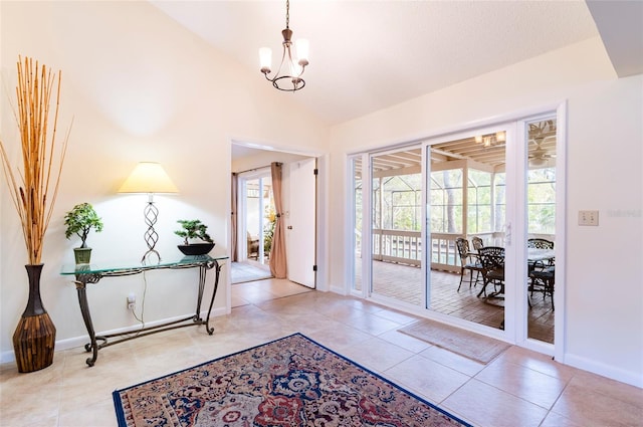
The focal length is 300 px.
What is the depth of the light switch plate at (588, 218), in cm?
229.1
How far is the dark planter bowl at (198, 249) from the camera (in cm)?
306.2
